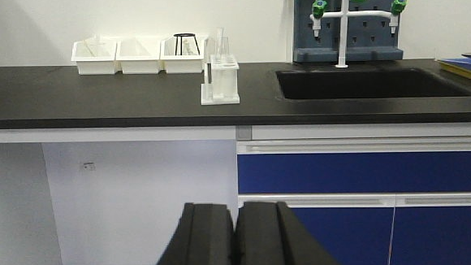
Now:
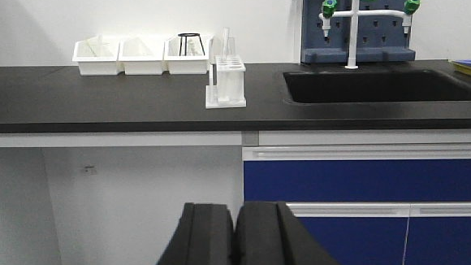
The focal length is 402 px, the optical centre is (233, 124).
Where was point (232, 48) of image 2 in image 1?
[226, 47]
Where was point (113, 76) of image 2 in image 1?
[110, 75]
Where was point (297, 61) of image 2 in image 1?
[289, 60]
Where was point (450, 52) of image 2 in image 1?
[436, 51]
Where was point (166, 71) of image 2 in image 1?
[163, 70]
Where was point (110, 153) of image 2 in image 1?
[109, 149]
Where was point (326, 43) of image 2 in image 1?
[318, 43]
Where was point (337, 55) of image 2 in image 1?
[328, 55]
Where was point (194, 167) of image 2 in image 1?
[190, 163]
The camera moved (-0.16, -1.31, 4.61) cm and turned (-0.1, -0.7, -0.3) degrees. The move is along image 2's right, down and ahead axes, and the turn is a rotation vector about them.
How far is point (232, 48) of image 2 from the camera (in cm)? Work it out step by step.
Match in image 1: (226, 47)
Lens distortion: small
Without the rotation = (226, 47) rotated by (0.1, 0.7, 0.3) degrees = (231, 46)
Shift in y = 46 - 48 = -2 px, too small to triangulate
Depth: about 113.5 cm
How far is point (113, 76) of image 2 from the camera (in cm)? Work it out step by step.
Match in image 1: (110, 75)
Lens distortion: small
Without the rotation = (110, 75) rotated by (0.1, 0.7, 0.3) degrees = (116, 74)
Shift in x = 116 - 113 = 3 px, too small to triangulate
Depth: about 141.3 cm
